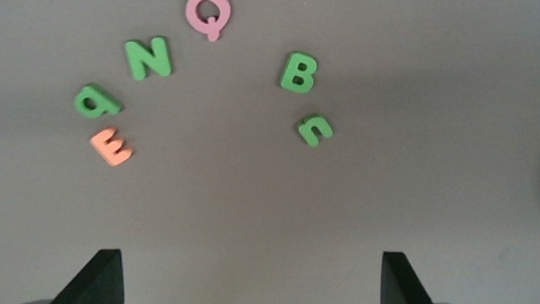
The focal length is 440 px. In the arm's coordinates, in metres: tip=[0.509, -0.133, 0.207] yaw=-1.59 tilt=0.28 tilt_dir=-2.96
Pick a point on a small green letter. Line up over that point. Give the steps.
Small green letter: at (143, 58)
Going straight down, the gripper lands at: (250, 90)
Error right in the image ≈ -0.082 m
Error up in the image ≈ 0.033 m
Image right, in the arm's axes = (cos(yaw), sin(yaw)) = (cos(-1.59), sin(-1.59)) = (-0.019, -1.000)
Image up, in the arm's axes = (-sin(yaw), cos(yaw)) = (1.000, -0.019)
Move = error right · image right + error up · image up = -0.082 · (-0.019, -1.000) + 0.033 · (1.000, -0.019) = (0.035, 0.081) m
Goal = tip + move = (0.509, -0.133) + (0.035, 0.081) = (0.544, -0.052) m
Distance to move = √(0.035² + 0.081²) = 0.088 m
Lined up to begin with (within 0.02 m)? 0.088 ≥ 0.02, so no
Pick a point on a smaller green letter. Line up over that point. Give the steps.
Smaller green letter: at (92, 101)
Going straight down, the gripper lands at: (250, 90)
Error right in the image ≈ -0.130 m
Error up in the image ≈ -0.002 m
Image right, in the arm's axes = (cos(yaw), sin(yaw)) = (cos(-1.59), sin(-1.59)) = (-0.019, -1.000)
Image up, in the arm's axes = (-sin(yaw), cos(yaw)) = (1.000, -0.019)
Move = error right · image right + error up · image up = -0.130 · (-0.019, -1.000) + (-0.002) · (1.000, -0.019) = (0.000, 0.130) m
Goal = tip + move = (0.509, -0.133) + (0.000, 0.130) = (0.509, -0.003) m
Distance to move = √(0.000² + 0.130²) = 0.130 m
Lined up to begin with (within 0.02 m)? 0.130 ≥ 0.02, so no
